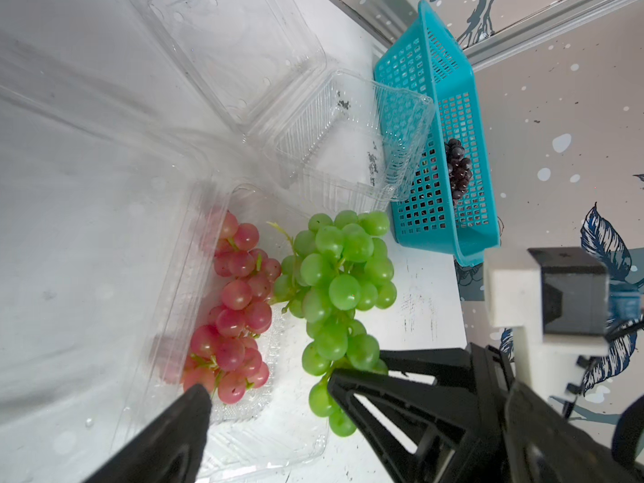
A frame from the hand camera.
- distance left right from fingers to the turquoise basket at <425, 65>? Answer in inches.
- 3.7 inches to the right, roughly.
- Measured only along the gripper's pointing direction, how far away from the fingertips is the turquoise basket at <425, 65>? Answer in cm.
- 39.5 centimetres.
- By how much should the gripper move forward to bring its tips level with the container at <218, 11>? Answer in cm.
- That'd be 26.5 centimetres.
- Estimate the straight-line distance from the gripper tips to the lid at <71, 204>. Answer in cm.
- The fingertips are 19.4 centimetres from the lid at <71, 204>.
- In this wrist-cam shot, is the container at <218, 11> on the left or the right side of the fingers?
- Left.
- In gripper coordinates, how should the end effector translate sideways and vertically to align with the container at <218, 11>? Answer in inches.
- Aligning the claw with the container at <218, 11> in the gripper's frame takes 4.9 inches to the left and 4.9 inches up.
